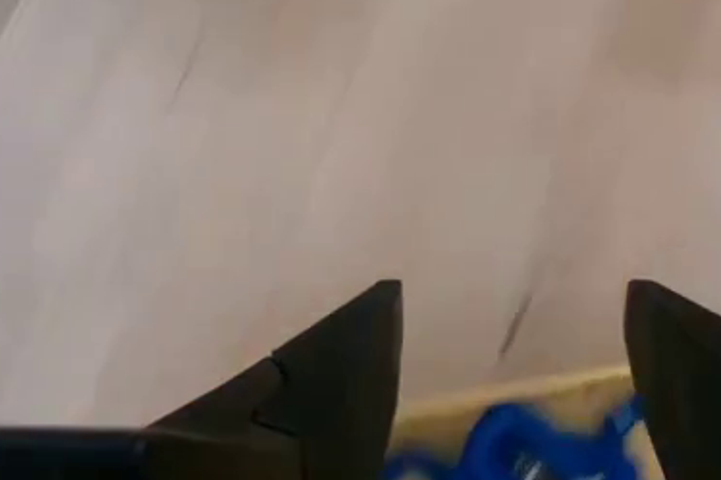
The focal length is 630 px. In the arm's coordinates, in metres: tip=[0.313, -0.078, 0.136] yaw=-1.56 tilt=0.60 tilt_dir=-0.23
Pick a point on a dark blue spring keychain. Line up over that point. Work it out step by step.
Dark blue spring keychain: pixel (546, 477)
Spot straight below the gripper: (407, 334)
Gap right in the image ≈ 0.052 m
Gap up in the image ≈ -0.053 m
Image right, in the arm's axes = (cos(yaw), sin(yaw)) = (cos(-1.56), sin(-1.56)) = (0.011, -1.000)
Image up, in the arm's axes = (-sin(yaw), cos(yaw)) = (1.000, 0.011)
Move = gap right × image right + gap up × image up = 0.052 × (0.011, -1.000) + (-0.053) × (1.000, 0.011) = (-0.052, -0.053) m
Target = tip + move = (0.313, -0.078) + (-0.052, -0.053) = (0.261, -0.131) m
Length of the move = √((-0.052)² + (-0.053)²) = 0.074 m
Already lined up (within 0.02 m)? 0.074 ≥ 0.02, so no
